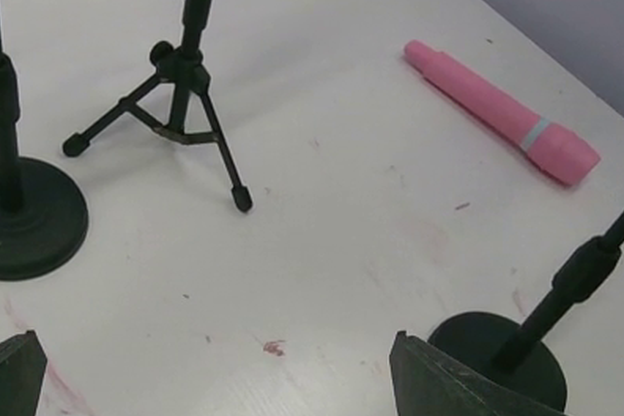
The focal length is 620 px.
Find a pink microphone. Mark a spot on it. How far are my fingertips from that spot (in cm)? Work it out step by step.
Where the fingertips would meet: pixel (215, 351), depth: about 14.9 cm
Pink microphone: pixel (555, 148), depth: about 61.3 cm
Forward = object depth - fingertip depth = 61.3 - 14.9 = 46.4 cm
Right of the fingertips: about 32.0 cm
Down from the fingertips: about -14.4 cm
Total distance = sqrt(forward^2 + right^2 + down^2) = sqrt(46.4^2 + 32.0^2 + (-14.4)^2) = 58.2 cm
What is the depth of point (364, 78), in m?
0.66
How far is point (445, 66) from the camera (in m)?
0.66
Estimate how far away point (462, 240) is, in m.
0.56
